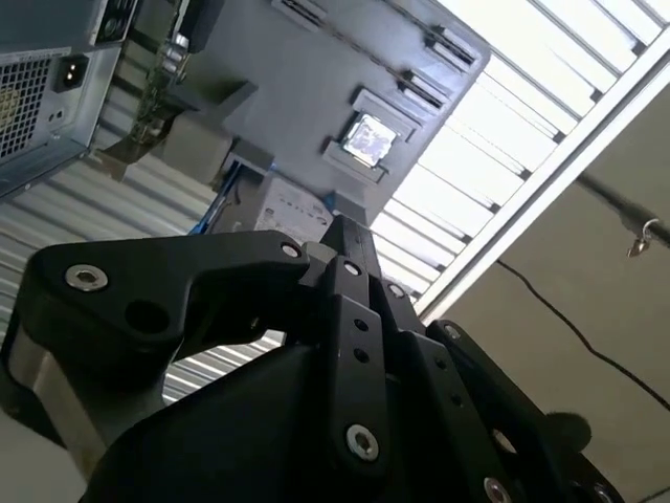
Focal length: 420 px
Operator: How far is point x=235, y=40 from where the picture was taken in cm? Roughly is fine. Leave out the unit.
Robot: 31
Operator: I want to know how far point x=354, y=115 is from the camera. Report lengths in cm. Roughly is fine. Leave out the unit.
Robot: 33
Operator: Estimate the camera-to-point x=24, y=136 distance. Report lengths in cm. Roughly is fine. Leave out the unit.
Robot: 28
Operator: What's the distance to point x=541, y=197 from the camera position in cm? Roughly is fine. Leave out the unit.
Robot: 38
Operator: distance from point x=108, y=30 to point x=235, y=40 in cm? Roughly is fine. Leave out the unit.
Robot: 8
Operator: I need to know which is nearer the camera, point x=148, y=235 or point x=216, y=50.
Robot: point x=216, y=50
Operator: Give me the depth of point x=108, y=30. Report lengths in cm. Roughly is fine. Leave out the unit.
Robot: 28
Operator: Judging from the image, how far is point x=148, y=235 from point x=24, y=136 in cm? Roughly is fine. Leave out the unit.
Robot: 14
